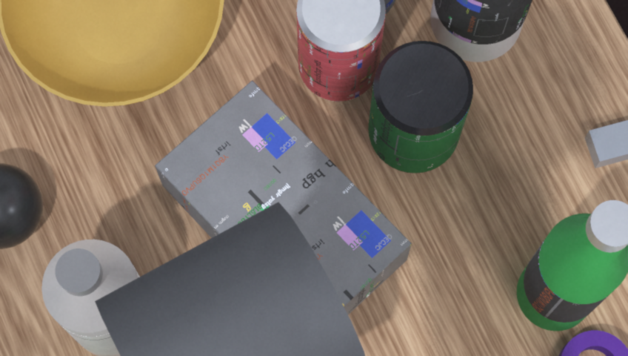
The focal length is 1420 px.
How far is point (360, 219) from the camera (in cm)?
106.9
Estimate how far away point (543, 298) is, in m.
1.030
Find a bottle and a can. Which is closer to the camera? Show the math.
Bottle: at (83, 285), depth ≈ 94.4 cm
Can: at (339, 46), depth ≈ 104.2 cm
Compare the depths: 94.4 < 104.2
Answer: bottle
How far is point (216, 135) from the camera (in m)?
1.087
